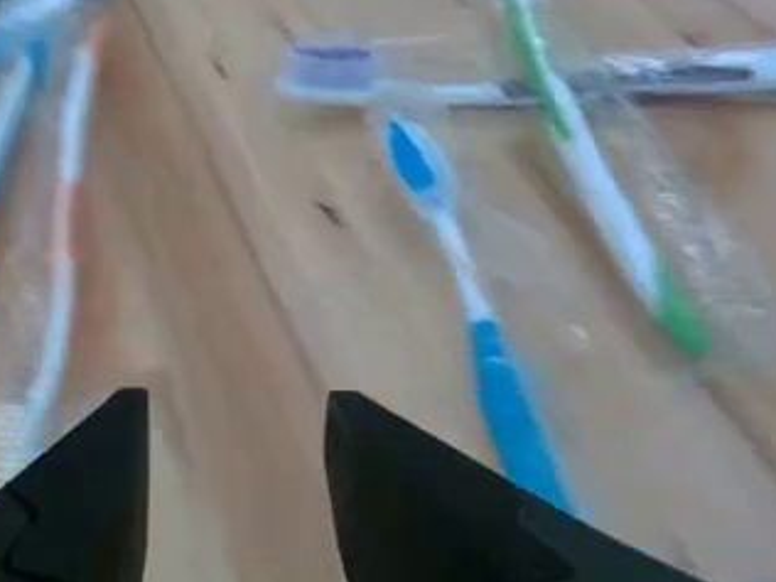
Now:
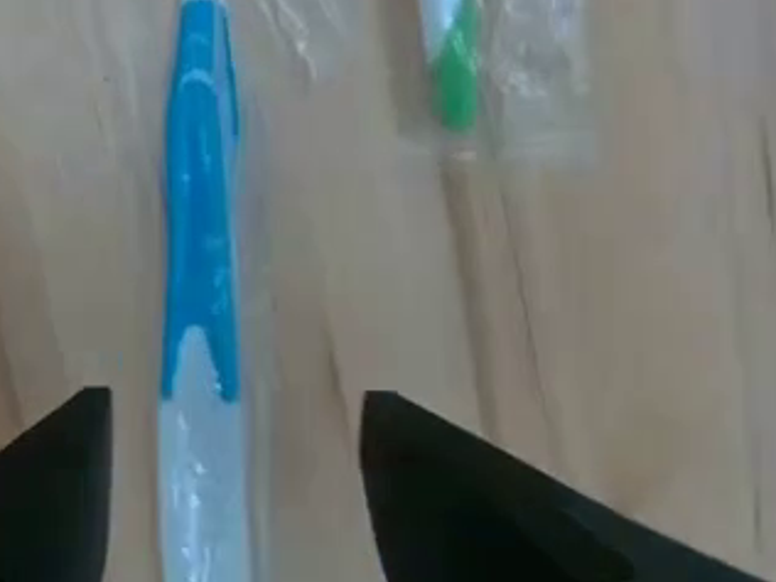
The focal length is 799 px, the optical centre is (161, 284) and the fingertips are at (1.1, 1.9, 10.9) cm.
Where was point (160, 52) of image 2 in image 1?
[464, 353]
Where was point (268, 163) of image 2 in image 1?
[564, 404]
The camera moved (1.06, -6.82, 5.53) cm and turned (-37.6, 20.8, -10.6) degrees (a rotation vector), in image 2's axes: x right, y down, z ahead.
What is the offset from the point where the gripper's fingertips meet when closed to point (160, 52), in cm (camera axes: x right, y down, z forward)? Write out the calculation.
Same point in image 1: (464, 353)
Lens distortion: small
With the camera's turn undone = (464, 353) rotated by (37.6, -20.8, 10.6) degrees = (208, -179)
Disparity in y = -179 − 52 = -231 px
Pixels from centre = -179 − 284 = -463 px
Depth = (focal length × move down − pixels from centre × move ahead) ÷ disparity = (799 × (-6.82) − (-463) × 5.53) ÷ (-231) = (-5449.18 − (-2560.39)) ÷ (-231) = -2888.79 ÷ (-231) = 12.5 cm
Right of the camera = (x − centre x) × depth ÷ focal length = (160 − 161) × 12.5 ÷ 799 = 0.0 cm
Down from the camera = (y − centre y) × depth ÷ focal length = (52 − 284) × 12.5 ÷ 799 = -3.6 cm
Offset = (right, down, depth) − fingertips = (0.0, -3.6, 12.5) − (1.1, 1.9, 10.9) = (-1.1, -5.5, 1.6) cm
Between the fingers? no
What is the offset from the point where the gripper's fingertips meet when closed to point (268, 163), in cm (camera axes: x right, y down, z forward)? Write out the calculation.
Same point in image 1: (564, 404)
Lens distortion: small
With the camera's turn undone = (564, 404) rotated by (37.6, -20.8, 10.6) degrees = (281, -96)
Disparity in y = -96 − 163 = -259 px
Pixels from centre = -96 − 284 = -380 px
Depth = (focal length × move down − pixels from centre × move ahead) ÷ disparity = (799 × (-6.82) − (-380) × 5.53) ÷ (-259) = (-5449.18 − (-2101.4)) ÷ (-259) = -3347.78 ÷ (-259) = 12.9 cm
Right of the camera = (x − centre x) × depth ÷ focal length = (268 − 161) × 12.9 ÷ 799 = 1.7 cm
Down from the camera = (y − centre y) × depth ÷ focal length = (163 − 284) × 12.9 ÷ 799 = -2.0 cm
Offset = (right, down, depth) − fingertips = (1.7, -2.0, 12.9) − (1.1, 1.9, 10.9) = (0.6, -3.9, 2.0) cm
Between the fingers? no
